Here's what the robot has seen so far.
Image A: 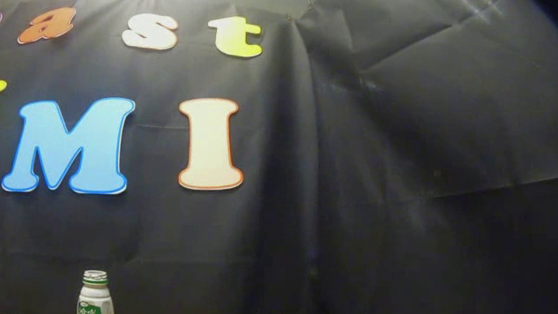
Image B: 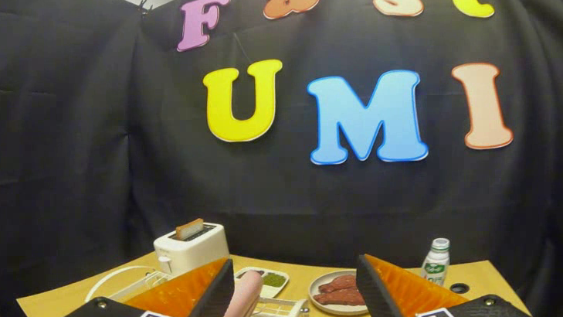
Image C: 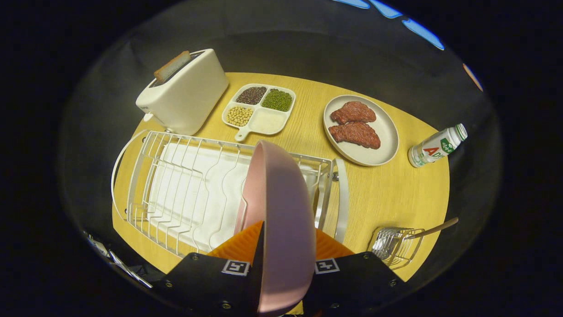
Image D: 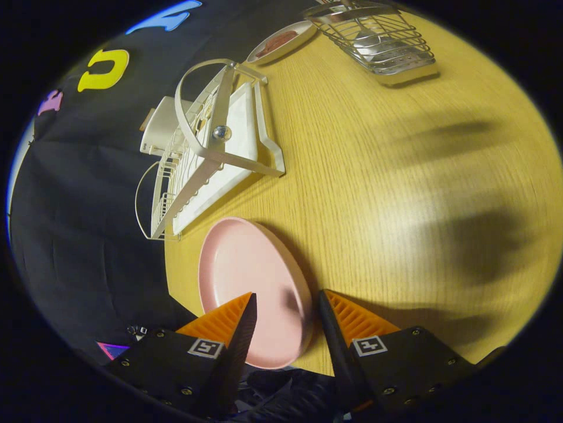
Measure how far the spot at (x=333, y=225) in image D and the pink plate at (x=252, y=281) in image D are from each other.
~12.0 cm
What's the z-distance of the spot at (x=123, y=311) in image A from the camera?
~49.5 cm
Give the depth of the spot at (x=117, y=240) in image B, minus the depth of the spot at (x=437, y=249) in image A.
36.8 cm
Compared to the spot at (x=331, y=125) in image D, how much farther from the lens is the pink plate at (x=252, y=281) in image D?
~3.9 cm
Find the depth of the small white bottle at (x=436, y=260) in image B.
~39.4 cm
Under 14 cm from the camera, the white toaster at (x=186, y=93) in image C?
no
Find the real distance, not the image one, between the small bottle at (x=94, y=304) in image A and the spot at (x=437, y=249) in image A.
~64.9 cm
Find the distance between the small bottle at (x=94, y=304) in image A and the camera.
~28.0 cm
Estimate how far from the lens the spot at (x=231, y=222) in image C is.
~24.0 cm
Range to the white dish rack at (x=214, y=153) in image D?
~14.3 cm
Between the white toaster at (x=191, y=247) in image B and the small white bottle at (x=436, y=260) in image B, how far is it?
~55.3 cm
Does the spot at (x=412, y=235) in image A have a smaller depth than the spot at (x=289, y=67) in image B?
yes
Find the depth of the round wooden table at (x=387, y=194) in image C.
~26.0 cm
